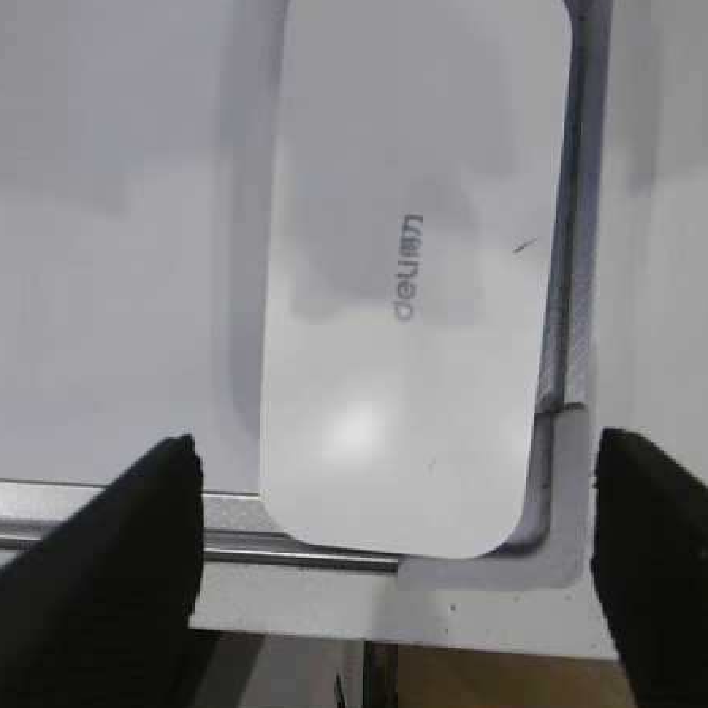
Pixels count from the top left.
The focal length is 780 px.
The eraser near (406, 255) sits 60 millimeters from the gripper's fingertips.
